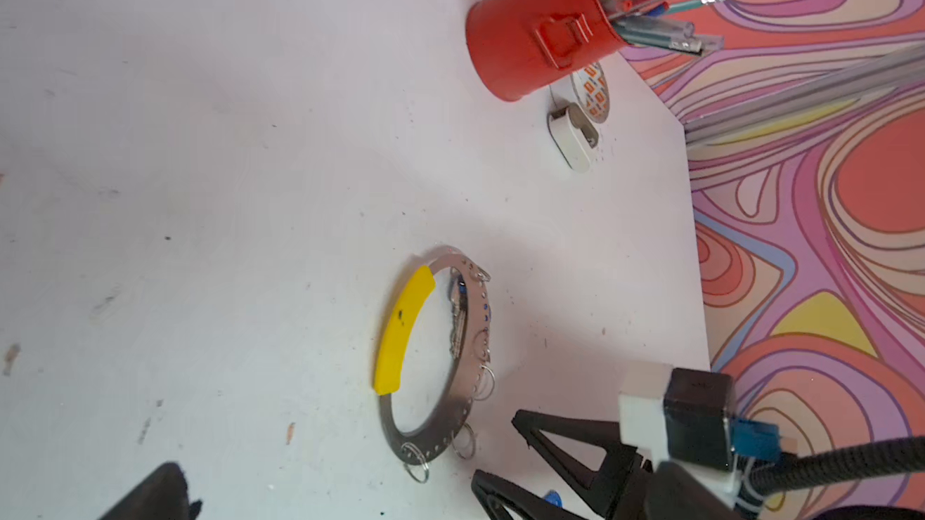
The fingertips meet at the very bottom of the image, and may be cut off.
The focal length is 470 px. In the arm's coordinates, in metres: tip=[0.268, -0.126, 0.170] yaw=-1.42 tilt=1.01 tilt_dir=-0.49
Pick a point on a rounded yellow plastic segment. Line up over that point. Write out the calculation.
Rounded yellow plastic segment: pixel (417, 291)
Going straight down, the gripper lands at: (158, 430)
Error right in the image ≈ 0.141 m
Error up in the image ≈ 0.069 m
Image right, in the arm's axes = (cos(yaw), sin(yaw)) = (cos(-1.42), sin(-1.42)) = (0.150, -0.989)
Image up, in the arm's axes = (-sin(yaw), cos(yaw)) = (0.989, 0.150)
Move = error right * image right + error up * image up = 0.141 * (0.150, -0.989) + 0.069 * (0.989, 0.150) = (0.089, -0.129) m
Goal = tip + move = (0.268, -0.126) + (0.089, -0.129) = (0.357, -0.255) m
Length of the move = sqrt(0.089^2 + (-0.129)^2) = 0.157 m
Lined up already (within 0.02 m)? 0.157 >= 0.02, so no
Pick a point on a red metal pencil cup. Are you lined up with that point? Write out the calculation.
Red metal pencil cup: pixel (538, 30)
Going straight down, the gripper lands at: (158, 430)
Error right in the image ≈ 0.217 m
Error up in the image ≈ 0.260 m
Image right, in the arm's axes = (cos(yaw), sin(yaw)) = (cos(-1.42), sin(-1.42)) = (0.150, -0.989)
Image up, in the arm's axes = (-sin(yaw), cos(yaw)) = (0.989, 0.150)
Move = error right * image right + error up * image up = 0.217 * (0.150, -0.989) + 0.260 * (0.989, 0.150) = (0.290, -0.176) m
Goal = tip + move = (0.268, -0.126) + (0.290, -0.176) = (0.558, -0.302) m
Length of the move = sqrt(0.290^2 + (-0.176)^2) = 0.339 m
Lined up (within 0.02 m)? 0.339 >= 0.02, so no
